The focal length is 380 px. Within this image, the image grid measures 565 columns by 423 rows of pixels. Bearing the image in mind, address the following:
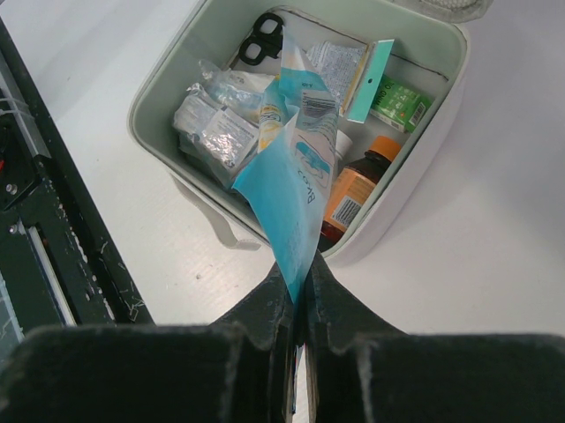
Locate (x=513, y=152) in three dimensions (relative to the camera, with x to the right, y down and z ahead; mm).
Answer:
(201, -52, 316)

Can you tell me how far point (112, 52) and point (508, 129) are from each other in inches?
19.26

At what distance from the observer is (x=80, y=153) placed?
502mm

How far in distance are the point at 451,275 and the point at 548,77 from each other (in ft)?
0.638

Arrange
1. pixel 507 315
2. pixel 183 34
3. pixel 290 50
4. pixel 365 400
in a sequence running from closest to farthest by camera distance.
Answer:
pixel 365 400 < pixel 290 50 < pixel 507 315 < pixel 183 34

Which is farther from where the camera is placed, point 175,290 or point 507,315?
point 175,290

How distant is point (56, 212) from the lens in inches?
19.41

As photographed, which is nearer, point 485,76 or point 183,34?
point 485,76

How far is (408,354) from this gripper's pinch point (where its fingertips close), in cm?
11.7

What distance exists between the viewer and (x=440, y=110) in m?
0.275

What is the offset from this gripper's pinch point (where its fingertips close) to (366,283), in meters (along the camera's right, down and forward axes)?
(0.069, 0.048, 0.190)

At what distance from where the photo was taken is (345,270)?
348mm

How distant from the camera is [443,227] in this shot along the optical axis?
0.325 meters

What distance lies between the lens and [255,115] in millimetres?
370

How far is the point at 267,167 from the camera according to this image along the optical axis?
4.02 inches

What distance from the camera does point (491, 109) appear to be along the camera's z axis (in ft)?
1.080

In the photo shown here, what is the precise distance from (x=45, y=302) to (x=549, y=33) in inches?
23.77

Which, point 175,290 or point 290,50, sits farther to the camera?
point 175,290

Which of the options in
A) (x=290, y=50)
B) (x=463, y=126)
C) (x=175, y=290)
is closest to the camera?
(x=290, y=50)

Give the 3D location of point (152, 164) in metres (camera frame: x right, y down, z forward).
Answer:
(-0.152, -0.056, 0.455)

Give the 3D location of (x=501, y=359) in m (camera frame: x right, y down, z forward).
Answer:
(0.019, 0.013, 0.032)

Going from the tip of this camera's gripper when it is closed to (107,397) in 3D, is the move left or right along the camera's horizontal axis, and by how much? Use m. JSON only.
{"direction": "left", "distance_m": 0.022}

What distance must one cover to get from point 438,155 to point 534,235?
104 millimetres

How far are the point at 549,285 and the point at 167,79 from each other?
0.386 metres

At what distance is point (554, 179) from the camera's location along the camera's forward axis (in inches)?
11.82

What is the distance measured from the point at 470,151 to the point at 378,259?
0.127m

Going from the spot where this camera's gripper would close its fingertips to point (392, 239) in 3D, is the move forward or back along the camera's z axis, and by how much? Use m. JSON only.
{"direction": "forward", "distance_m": 0.188}
